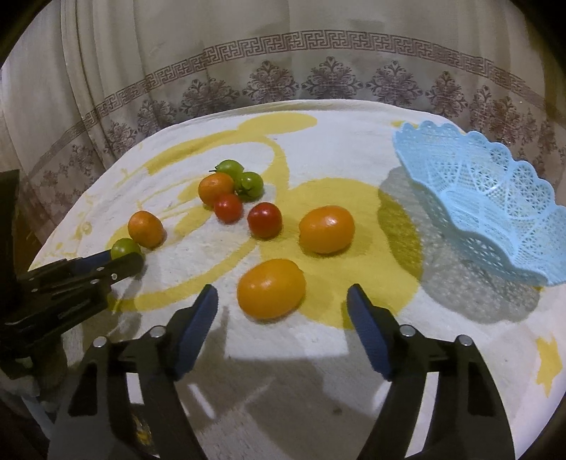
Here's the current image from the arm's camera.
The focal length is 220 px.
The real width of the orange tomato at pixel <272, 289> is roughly 4 centimetres.
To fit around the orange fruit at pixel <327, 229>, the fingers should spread 4 centimetres.
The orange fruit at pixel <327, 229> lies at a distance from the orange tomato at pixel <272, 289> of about 6 centimetres.
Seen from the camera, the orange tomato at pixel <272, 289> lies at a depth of 12 centimetres.
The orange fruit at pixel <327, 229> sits 15 centimetres from the camera.
